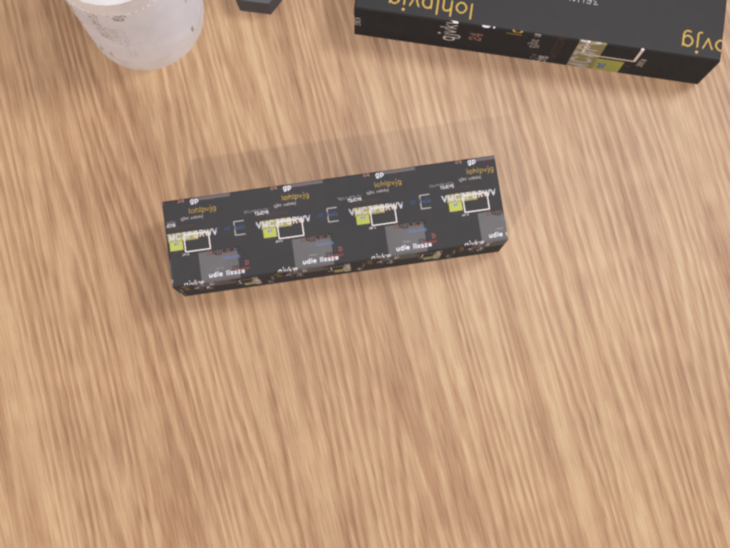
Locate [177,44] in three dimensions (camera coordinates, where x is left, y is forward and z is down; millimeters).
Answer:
(107, 618, -131)

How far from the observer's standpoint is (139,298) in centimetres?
61.9

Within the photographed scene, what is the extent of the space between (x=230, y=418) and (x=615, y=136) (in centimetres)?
27.5

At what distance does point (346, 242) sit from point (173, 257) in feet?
0.303

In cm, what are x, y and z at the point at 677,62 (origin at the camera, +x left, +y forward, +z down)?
(-17.5, 60.7, -11.8)

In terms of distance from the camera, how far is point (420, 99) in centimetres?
63.6

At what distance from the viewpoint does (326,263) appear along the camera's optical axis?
1.901ft

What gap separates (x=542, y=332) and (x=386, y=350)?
89mm

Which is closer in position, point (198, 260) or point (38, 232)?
point (198, 260)

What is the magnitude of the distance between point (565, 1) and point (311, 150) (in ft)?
0.543

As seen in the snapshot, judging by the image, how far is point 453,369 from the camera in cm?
61.4

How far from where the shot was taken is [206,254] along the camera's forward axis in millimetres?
580

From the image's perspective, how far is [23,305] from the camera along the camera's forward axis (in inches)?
24.34

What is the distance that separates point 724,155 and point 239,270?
0.289 m

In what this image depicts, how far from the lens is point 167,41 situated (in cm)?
60.5

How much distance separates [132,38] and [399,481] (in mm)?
283

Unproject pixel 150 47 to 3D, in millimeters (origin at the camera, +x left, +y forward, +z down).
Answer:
(119, 603, -126)

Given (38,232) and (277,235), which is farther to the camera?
(38,232)

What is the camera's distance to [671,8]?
0.600 metres

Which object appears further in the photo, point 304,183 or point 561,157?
point 561,157

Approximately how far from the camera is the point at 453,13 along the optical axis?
59.9 cm
